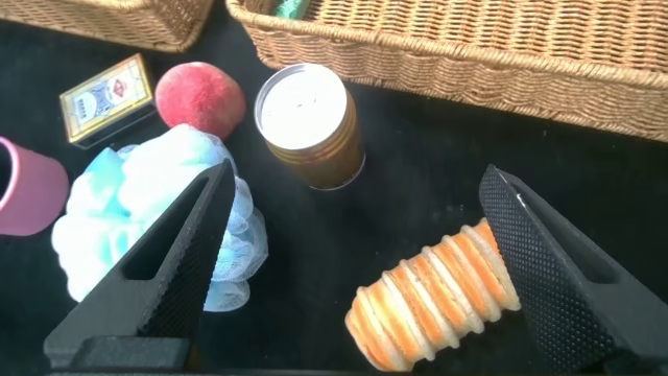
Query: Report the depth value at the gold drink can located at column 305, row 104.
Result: That's 21.5 cm.
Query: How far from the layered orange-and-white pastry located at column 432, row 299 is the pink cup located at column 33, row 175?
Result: Somewhere around 35.5 cm.
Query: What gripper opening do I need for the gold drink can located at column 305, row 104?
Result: Around 6.1 cm across.
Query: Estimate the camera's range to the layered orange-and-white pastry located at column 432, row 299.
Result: I'd estimate 21.8 cm.
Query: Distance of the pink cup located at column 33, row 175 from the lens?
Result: 30.3 cm.
